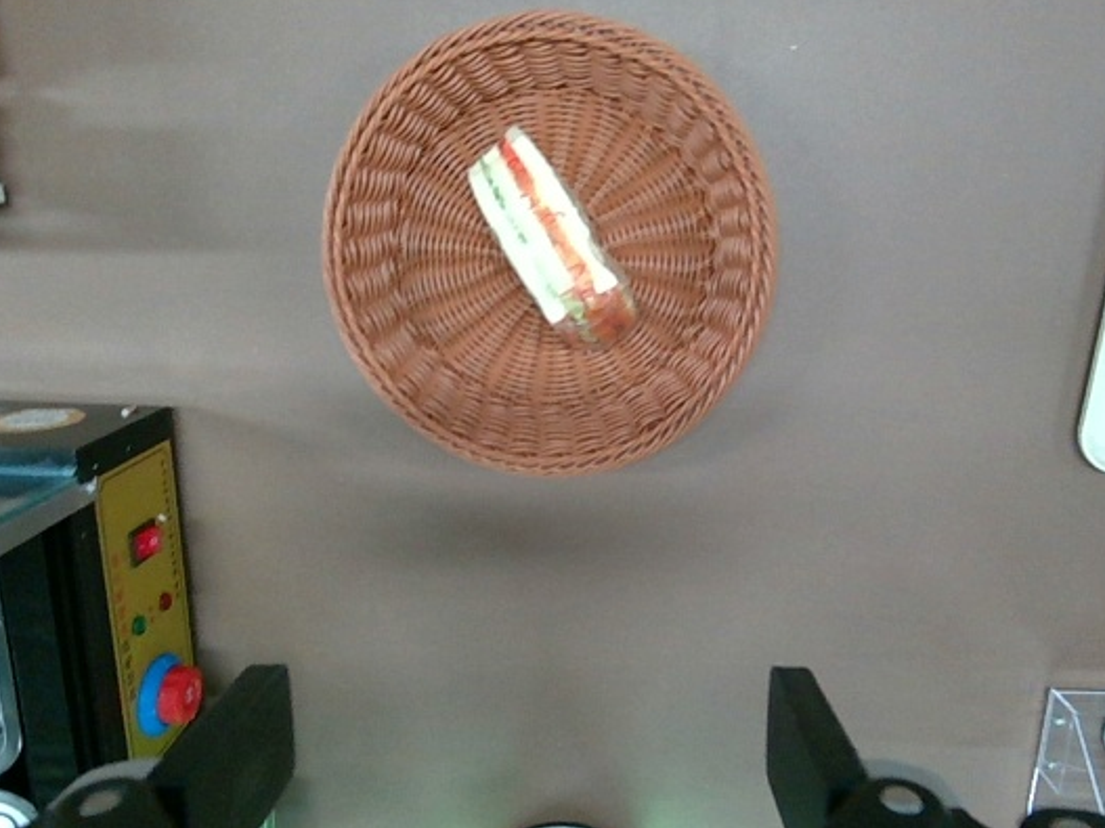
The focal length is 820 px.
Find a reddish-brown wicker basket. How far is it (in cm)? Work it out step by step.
Position in the image: (397, 334)
Edge pixels: (550, 13), (550, 472)
Span in pixels = 472 - 13 = 459 px
Real span: about 29.0 cm
Depth = focal length * real span / span in pixels = 820 * 29.0 / 459 = 51.8 cm
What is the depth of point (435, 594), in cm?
64.4
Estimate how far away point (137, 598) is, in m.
0.56
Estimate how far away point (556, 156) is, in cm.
55.0
